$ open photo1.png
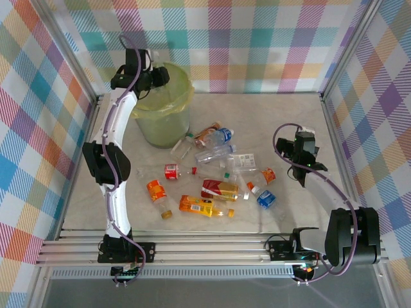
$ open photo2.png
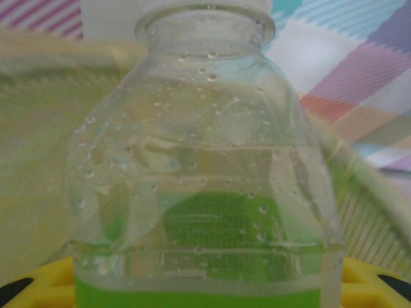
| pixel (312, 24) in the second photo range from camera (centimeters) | 23 |
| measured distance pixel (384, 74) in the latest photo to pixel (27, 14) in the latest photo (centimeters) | 37 |
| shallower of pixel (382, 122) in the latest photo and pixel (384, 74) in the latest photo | pixel (384, 74) in the latest photo |
